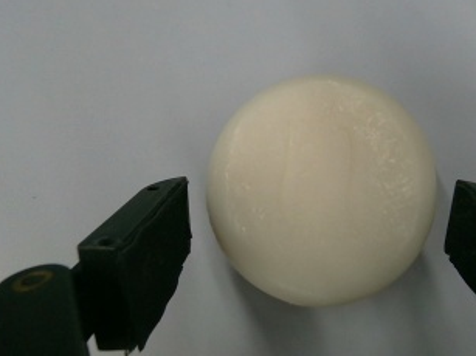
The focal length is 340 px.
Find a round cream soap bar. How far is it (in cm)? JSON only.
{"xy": [323, 174], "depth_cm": 9.2}
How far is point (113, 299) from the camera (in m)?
0.062
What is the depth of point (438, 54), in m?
0.127
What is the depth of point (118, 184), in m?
0.128
